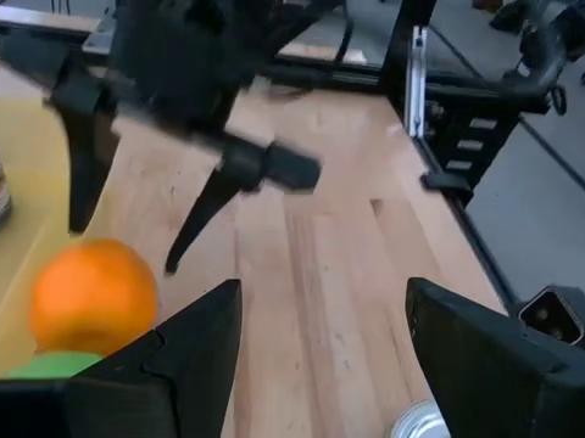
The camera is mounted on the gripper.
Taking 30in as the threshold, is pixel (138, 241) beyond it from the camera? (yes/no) No.
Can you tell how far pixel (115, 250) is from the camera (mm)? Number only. 236
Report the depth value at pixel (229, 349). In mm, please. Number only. 91
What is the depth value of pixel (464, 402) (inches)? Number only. 3.1
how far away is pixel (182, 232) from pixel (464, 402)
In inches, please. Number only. 7.3
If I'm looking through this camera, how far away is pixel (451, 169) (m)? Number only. 0.710
